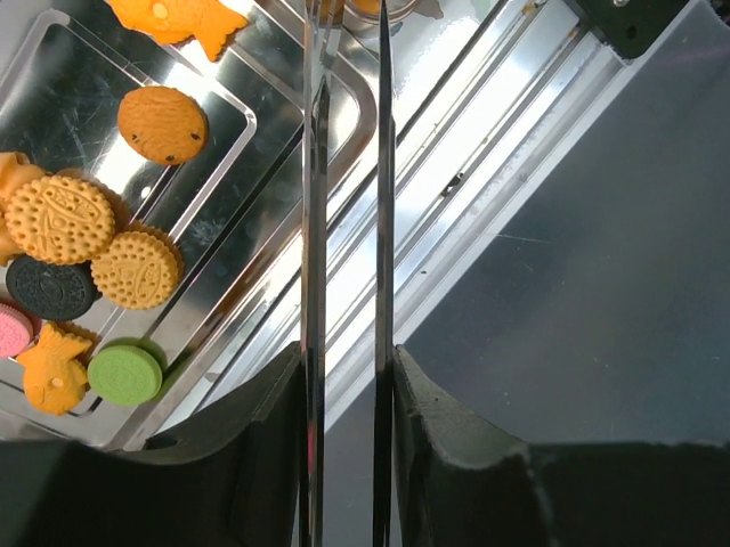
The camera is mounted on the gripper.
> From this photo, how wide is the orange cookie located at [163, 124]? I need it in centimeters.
I'd say 4.5 centimeters.
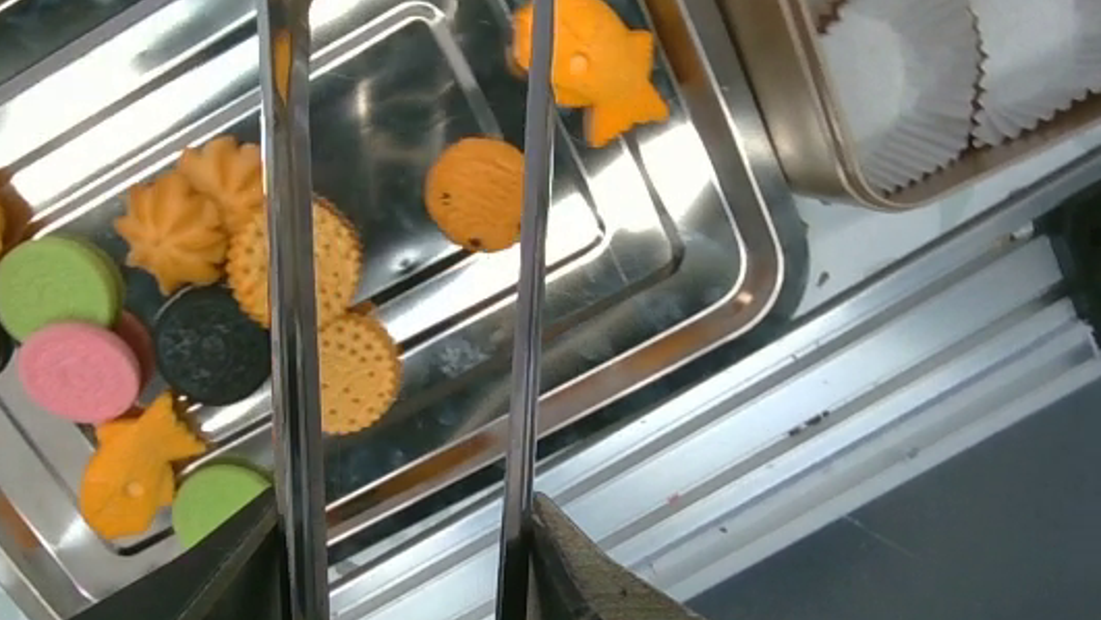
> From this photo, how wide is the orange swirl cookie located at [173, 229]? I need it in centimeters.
I'd say 3.5 centimeters.
